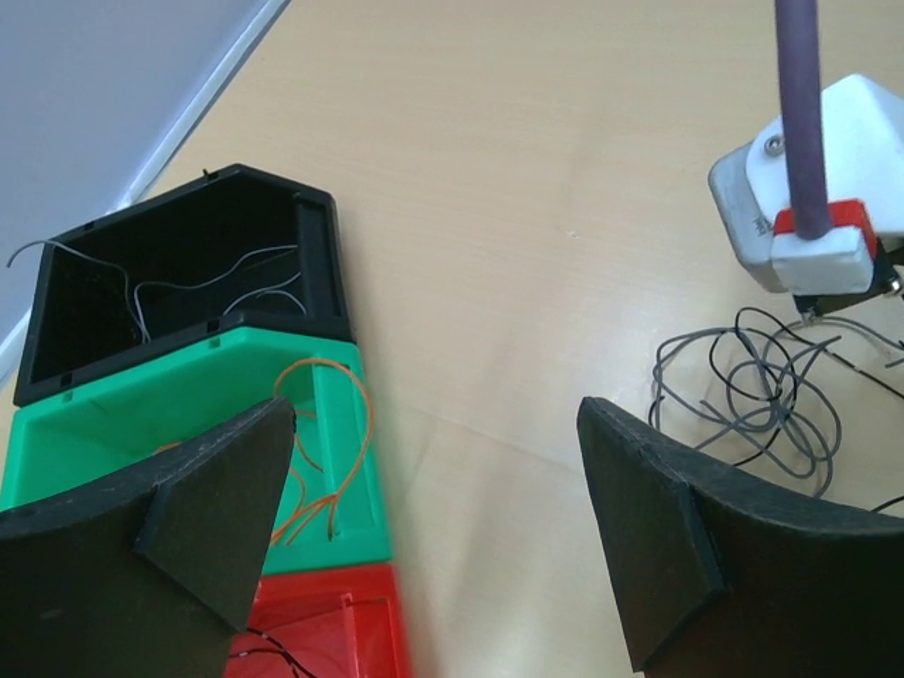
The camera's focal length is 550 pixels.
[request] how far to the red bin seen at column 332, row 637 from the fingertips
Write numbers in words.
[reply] eighteen centimetres
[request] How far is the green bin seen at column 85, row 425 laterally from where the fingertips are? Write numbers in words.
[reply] twenty centimetres to the left
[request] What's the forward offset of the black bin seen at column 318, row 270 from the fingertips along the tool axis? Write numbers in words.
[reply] sixteen centimetres
